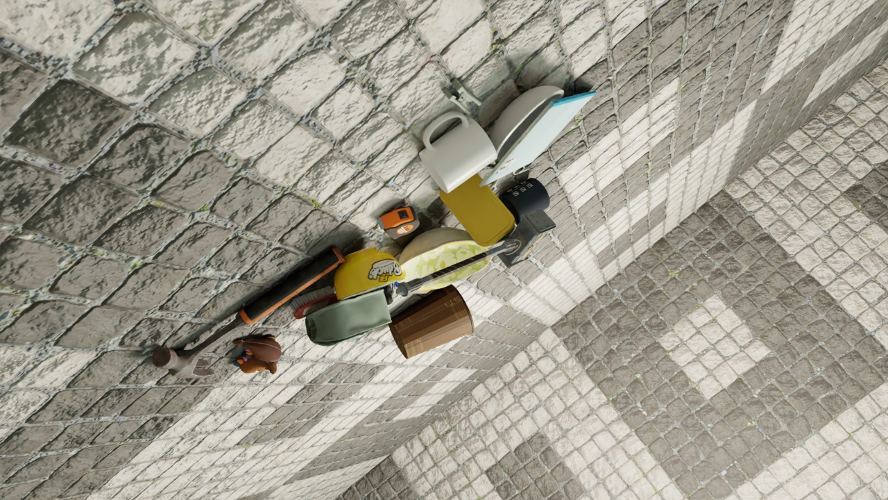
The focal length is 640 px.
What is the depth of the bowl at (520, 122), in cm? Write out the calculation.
Opposite edges: (563, 90), (497, 158)
Real size ~ 14.9 cm
Apparent size = sqrt((563 - 497)**2 + (158 - 90)**2) = 95 px
Depth = focal length * real size / apparent size = 640 * 14.9 / 95 = 100.4 cm
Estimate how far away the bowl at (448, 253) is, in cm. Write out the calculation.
Opposite edges: (403, 278), (488, 248)
Real size ~ 16.9 cm
Apparent size = sqrt((488 - 403)**2 + (278 - 248)**2) = 90 px
Depth = focal length * real size / apparent size = 640 * 16.9 / 90 = 120.2 cm
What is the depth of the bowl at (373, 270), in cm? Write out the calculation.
Opposite edges: (333, 284), (399, 263)
Real size ~ 11.5 cm
Apparent size = sqrt((399 - 333)**2 + (284 - 263)**2) = 69 px
Depth = focal length * real size / apparent size = 640 * 11.5 / 69 = 106.7 cm
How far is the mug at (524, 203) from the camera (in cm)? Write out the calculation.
Opposite edges: (508, 209), (545, 188)
Real size ~ 8.8 cm
Apparent size = sqrt((545 - 508)**2 + (209 - 188)**2) = 43 px
Depth = focal length * real size / apparent size = 640 * 8.8 / 43 = 131.0 cm
